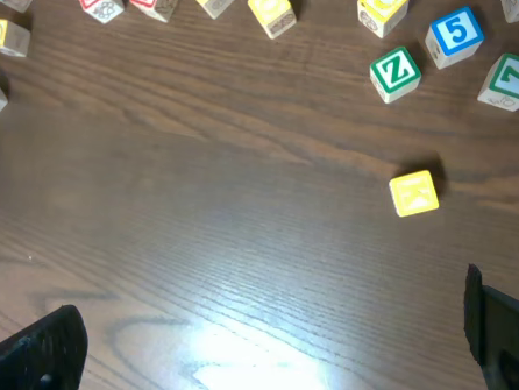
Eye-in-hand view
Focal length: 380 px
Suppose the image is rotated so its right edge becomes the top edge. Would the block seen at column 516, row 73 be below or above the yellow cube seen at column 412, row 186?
above
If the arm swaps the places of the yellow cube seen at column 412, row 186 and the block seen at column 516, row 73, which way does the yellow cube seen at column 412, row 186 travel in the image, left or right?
right
